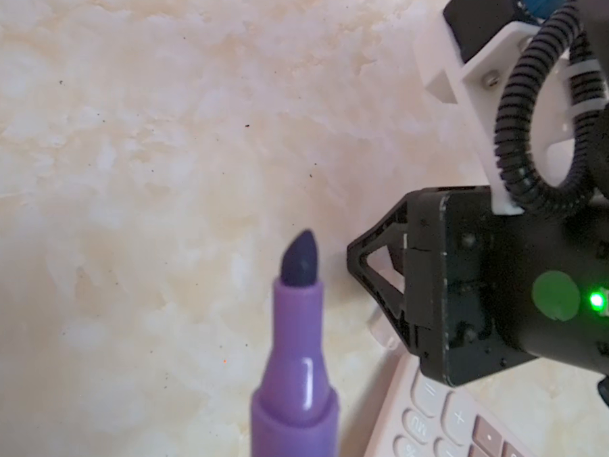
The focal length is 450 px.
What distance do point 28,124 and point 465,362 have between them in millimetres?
213

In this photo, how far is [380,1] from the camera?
1.197 feet

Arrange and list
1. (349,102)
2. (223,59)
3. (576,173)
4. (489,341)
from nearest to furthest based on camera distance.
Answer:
(576,173), (489,341), (223,59), (349,102)

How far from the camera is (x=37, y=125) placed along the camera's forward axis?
0.691 feet

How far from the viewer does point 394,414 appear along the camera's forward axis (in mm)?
223

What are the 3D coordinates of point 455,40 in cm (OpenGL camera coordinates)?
(6.2, 7.3, -19.1)

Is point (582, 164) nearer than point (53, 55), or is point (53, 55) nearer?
point (582, 164)

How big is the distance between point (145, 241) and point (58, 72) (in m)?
0.092

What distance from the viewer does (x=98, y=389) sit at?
18.5cm

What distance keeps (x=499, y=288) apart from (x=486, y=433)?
0.118 meters

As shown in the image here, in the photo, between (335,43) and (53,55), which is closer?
(53,55)

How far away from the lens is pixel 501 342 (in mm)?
177

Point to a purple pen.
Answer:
(294,382)

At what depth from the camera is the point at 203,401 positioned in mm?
202

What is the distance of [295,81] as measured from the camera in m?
0.294

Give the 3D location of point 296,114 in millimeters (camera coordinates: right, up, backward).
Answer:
(-6, 66, -285)

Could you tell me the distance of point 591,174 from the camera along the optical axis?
0.494 feet

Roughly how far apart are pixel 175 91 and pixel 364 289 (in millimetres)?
149
